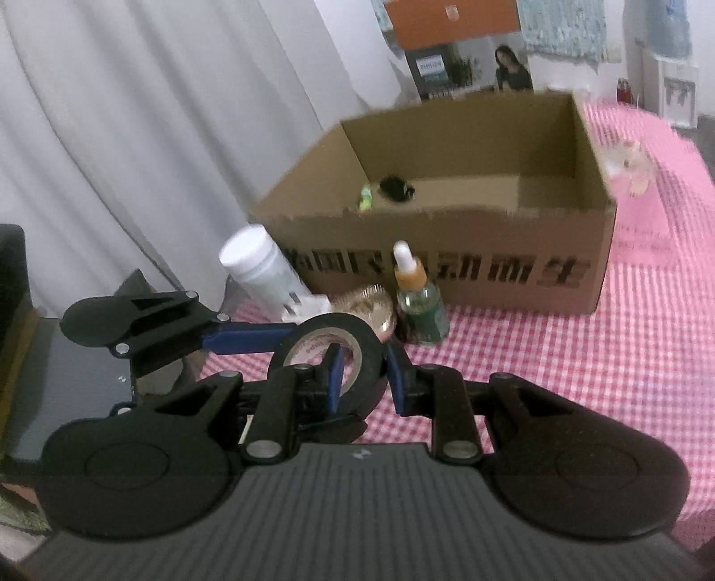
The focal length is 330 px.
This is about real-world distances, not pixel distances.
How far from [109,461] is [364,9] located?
198.3 centimetres

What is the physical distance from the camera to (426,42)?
953 millimetres

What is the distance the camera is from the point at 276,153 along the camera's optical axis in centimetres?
137.1

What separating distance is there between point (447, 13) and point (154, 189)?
1.169 m

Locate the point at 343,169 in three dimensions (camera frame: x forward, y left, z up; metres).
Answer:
(0.435, 0.026, 0.143)

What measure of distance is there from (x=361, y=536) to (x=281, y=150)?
4.971 ft

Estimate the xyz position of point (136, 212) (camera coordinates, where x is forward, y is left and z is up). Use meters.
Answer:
(0.918, 0.751, 0.212)

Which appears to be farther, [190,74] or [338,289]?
[190,74]

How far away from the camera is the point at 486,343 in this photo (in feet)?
0.819

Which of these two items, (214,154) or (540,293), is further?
(214,154)

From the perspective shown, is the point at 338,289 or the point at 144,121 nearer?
the point at 338,289

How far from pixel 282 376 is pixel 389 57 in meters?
1.990

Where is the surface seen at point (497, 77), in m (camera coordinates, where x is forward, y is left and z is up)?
(0.976, -0.483, 0.710)

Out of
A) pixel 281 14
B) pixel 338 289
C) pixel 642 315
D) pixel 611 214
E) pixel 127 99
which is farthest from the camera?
pixel 281 14

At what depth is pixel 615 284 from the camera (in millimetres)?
229

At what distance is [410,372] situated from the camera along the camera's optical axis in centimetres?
10.7

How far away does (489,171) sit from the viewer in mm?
390

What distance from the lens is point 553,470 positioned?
0.044 m

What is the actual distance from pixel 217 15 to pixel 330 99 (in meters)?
0.697

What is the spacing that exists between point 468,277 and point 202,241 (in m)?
1.157

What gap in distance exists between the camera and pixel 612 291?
0.227 meters

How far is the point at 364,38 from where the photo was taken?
4.584 ft

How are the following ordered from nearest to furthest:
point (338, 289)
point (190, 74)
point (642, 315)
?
point (642, 315) → point (338, 289) → point (190, 74)
